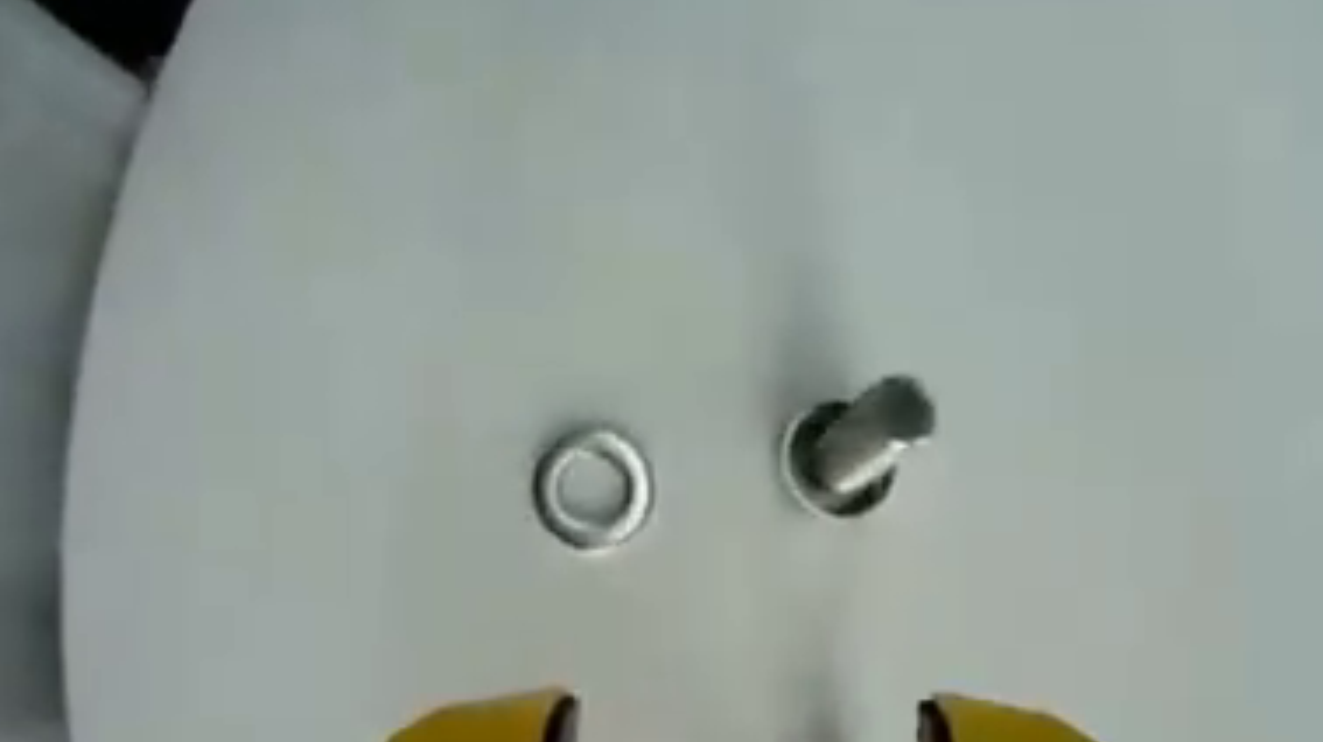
Query: Need depth of the metal washer at (610, 449) from the camera. Tell me briefly.
Result: Close to 22.2 cm.
Query: need width of the metal washer at (610, 449)
Tell me briefly.
Result: Looks like 3.5 cm.
